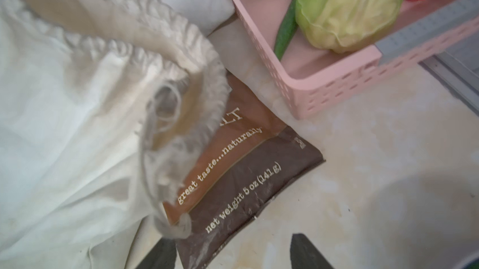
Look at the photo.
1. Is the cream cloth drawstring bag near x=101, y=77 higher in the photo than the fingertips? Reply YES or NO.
YES
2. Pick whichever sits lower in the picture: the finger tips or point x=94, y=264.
point x=94, y=264
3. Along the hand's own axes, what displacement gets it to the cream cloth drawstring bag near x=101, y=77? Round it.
2 inches to the left / 3 inches up / 1 inch forward
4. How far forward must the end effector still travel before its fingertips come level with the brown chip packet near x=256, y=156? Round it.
4 inches
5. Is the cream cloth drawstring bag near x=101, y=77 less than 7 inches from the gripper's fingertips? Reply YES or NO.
YES
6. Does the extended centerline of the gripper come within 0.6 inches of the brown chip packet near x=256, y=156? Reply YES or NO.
NO
